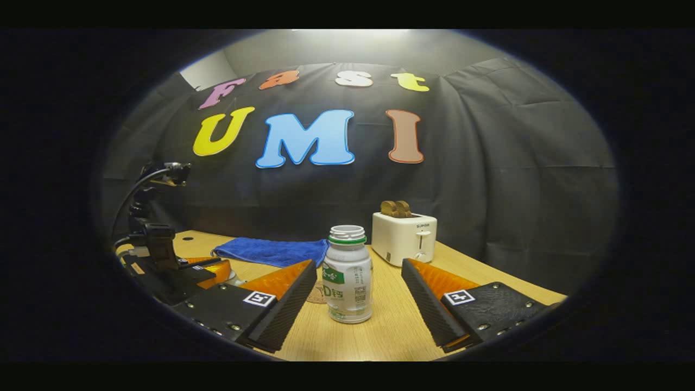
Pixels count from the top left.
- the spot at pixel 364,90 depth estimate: 59.1 centimetres
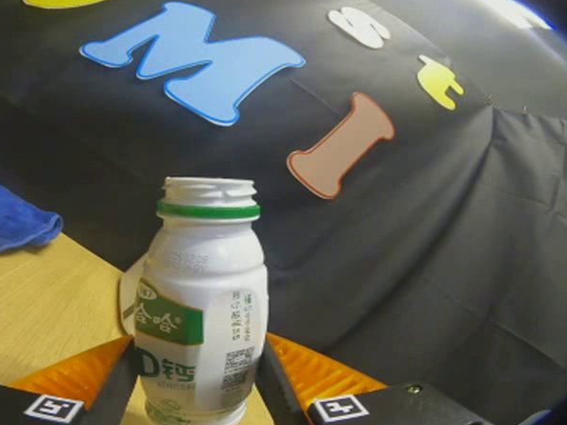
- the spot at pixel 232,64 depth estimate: 54.9 centimetres
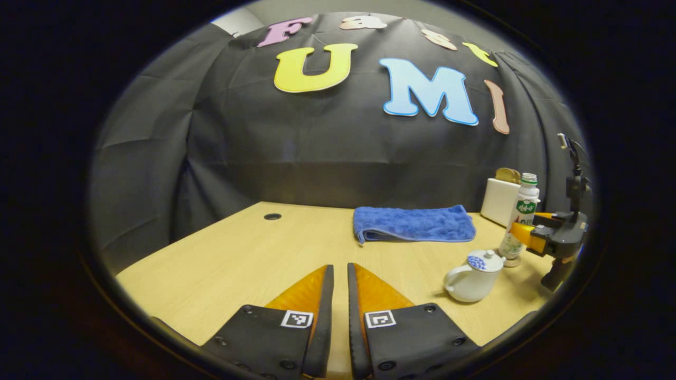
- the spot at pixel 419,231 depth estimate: 38.6 centimetres
